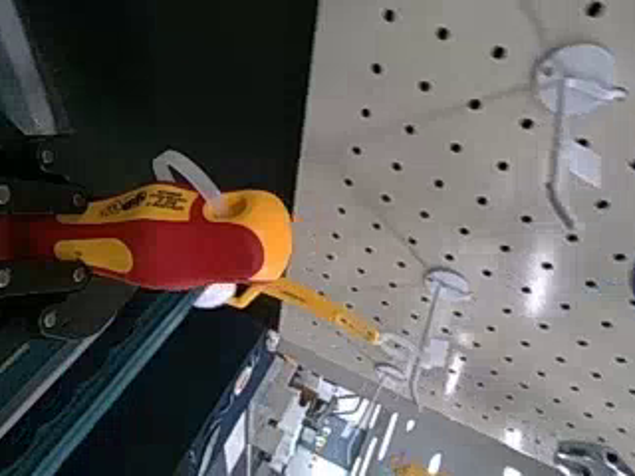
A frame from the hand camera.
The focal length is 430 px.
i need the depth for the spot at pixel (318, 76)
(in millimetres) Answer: 259 millimetres
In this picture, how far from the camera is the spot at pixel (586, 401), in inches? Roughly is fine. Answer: 14 inches
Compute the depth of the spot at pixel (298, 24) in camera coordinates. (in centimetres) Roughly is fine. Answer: 26 centimetres
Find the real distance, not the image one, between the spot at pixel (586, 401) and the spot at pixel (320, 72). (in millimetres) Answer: 341 millimetres
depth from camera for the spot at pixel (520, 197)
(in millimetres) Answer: 253 millimetres
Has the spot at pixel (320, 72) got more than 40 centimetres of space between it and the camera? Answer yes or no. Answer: no
